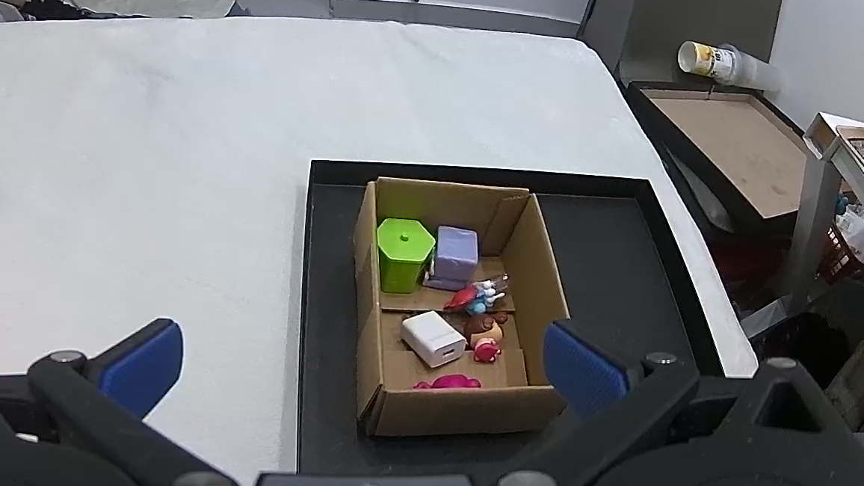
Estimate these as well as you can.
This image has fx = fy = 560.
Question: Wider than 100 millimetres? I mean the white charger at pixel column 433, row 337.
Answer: No.

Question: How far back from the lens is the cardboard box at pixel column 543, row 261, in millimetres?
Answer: 424

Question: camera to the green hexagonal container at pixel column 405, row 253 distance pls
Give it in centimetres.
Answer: 45.0

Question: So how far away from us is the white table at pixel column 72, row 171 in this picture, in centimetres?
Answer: 55.3

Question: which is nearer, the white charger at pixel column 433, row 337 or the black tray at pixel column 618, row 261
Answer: white charger

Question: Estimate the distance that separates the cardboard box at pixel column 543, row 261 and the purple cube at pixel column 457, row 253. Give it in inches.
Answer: 2.9

